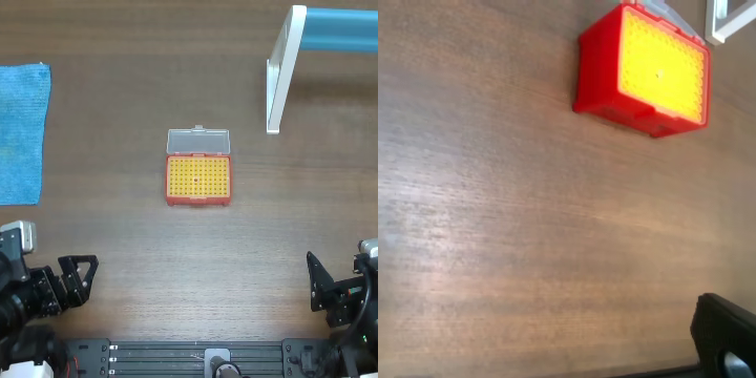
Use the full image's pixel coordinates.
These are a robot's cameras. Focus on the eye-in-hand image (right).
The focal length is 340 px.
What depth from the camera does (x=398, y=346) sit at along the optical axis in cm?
22.5

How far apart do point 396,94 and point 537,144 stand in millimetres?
124

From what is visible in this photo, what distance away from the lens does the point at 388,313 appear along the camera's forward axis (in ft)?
0.728

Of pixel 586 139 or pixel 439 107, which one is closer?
pixel 439 107

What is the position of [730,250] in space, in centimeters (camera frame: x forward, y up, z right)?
(47.1, -8.0, 20.9)

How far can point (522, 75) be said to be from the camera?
302 millimetres

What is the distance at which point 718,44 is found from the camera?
1.577ft

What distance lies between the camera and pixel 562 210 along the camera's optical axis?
1.040 feet

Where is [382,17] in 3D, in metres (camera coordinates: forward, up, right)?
(0.233, 0.127, -0.135)

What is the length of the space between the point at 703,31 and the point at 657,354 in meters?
0.404

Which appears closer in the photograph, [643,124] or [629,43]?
[629,43]

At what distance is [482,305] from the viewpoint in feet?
0.866

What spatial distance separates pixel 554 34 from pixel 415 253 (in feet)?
0.774

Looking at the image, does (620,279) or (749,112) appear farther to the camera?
(749,112)

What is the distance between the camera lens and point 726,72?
0.498 metres

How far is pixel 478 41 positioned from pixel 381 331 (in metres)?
0.236

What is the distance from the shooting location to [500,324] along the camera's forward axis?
272mm

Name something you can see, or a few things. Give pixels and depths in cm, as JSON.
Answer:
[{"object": "tip box", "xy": [646, 76], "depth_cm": 31.0}]
